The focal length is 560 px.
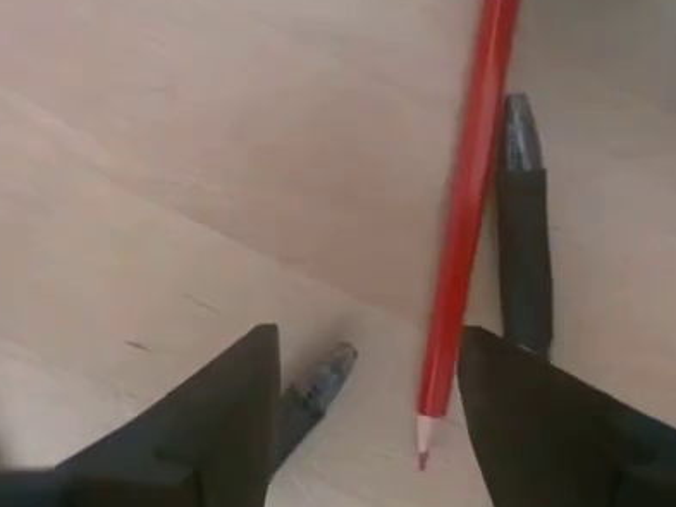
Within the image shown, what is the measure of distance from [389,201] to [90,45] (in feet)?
0.254

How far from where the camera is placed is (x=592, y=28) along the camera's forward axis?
0.125 metres

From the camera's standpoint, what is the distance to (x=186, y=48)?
0.412 feet

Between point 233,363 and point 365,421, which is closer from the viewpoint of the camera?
point 233,363

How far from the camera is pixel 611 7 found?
0.408 feet

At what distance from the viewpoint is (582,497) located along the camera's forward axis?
6.4 cm

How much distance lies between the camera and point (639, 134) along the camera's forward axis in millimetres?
130

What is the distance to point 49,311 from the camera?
13.9cm

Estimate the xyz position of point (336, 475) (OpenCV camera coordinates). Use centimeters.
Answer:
(-0.1, 5.9, 14.9)

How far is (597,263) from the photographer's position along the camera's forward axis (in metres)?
0.137

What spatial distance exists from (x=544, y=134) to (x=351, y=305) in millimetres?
61

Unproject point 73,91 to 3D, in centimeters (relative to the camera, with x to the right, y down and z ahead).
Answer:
(-6.1, -3.7, 12.7)

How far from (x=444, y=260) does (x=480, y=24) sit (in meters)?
0.054

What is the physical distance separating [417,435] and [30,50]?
0.133m

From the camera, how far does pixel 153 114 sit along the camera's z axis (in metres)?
0.129

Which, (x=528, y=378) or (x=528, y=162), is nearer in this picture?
(x=528, y=378)

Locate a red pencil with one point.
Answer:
(472, 207)

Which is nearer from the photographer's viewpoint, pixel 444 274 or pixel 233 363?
pixel 233 363
